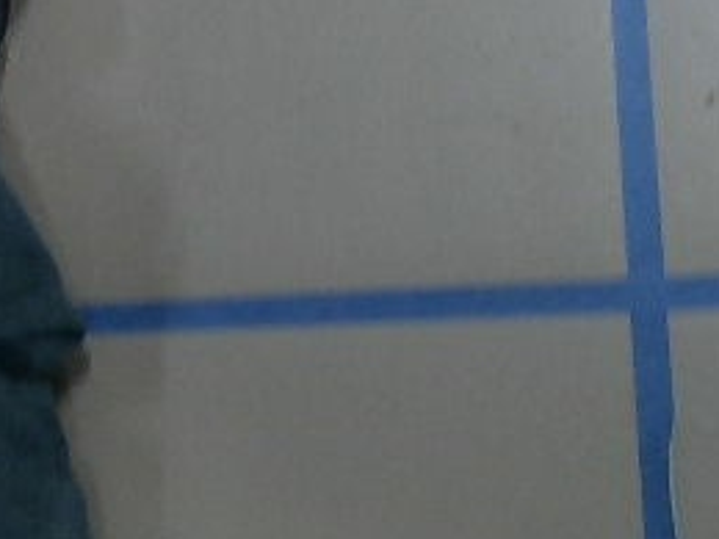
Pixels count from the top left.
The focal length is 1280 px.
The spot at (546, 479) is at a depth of 34.4 centimeters.
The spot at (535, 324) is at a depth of 35.6 centimeters.
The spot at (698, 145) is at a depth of 36.0 centimeters.
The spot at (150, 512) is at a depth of 36.1 centimeters.
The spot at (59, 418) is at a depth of 37.2 centimeters.
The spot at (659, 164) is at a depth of 36.1 centimeters.
